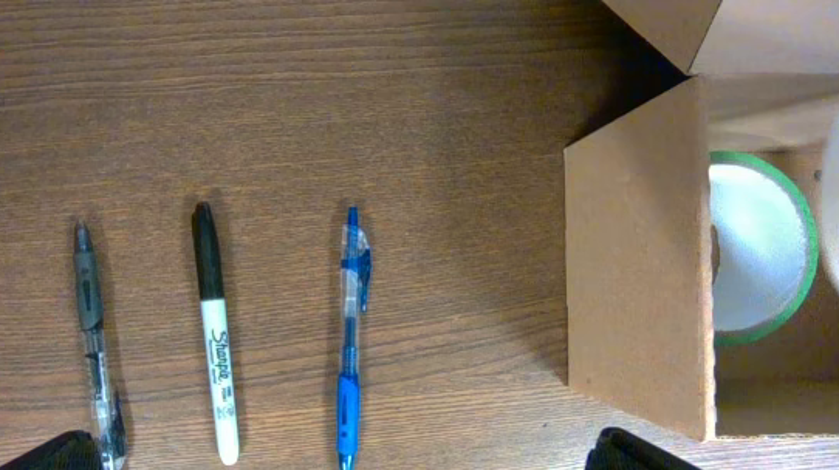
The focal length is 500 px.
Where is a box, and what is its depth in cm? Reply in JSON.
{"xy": [762, 47], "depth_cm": 18.0}
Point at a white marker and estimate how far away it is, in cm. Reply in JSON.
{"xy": [205, 234], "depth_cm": 26.0}
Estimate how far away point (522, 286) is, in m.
0.276
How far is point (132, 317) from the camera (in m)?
0.266
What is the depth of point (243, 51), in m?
0.272
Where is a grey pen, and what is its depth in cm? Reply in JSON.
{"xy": [106, 404], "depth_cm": 25.9}
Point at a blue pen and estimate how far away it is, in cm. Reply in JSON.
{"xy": [356, 254], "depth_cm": 26.5}
